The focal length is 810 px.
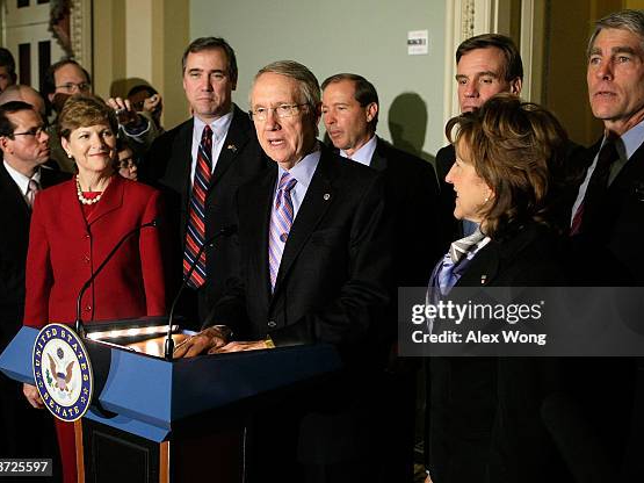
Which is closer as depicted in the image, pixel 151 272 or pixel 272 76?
pixel 272 76

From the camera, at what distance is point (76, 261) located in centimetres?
269

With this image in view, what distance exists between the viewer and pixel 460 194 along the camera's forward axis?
1.70 metres

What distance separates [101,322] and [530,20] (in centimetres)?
310

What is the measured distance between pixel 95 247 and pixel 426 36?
2321mm

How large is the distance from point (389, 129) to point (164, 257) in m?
1.97

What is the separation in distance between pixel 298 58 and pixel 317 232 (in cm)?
307

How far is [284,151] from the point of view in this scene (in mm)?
2109

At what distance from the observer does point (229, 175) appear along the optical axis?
293cm

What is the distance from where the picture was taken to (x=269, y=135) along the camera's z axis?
2.09m

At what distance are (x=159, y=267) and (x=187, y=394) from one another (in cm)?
124

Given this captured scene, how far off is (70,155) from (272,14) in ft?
8.32

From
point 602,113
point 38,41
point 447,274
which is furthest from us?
point 38,41

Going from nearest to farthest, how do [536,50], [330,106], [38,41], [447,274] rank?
1. [447,274]
2. [330,106]
3. [536,50]
4. [38,41]

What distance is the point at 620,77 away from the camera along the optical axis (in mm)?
2125

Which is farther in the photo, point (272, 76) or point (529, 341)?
point (272, 76)

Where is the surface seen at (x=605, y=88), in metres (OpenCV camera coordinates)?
(0.75, -0.40, 2.14)

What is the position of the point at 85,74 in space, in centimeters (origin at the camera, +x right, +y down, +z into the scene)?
(-127, -89, 438)

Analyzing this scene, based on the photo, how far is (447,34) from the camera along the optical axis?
4104mm

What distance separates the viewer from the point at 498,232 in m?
1.61

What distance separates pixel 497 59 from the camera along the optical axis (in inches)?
114

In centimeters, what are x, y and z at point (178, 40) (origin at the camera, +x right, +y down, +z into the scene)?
(-97, -136, 551)

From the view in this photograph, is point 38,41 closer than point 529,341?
No
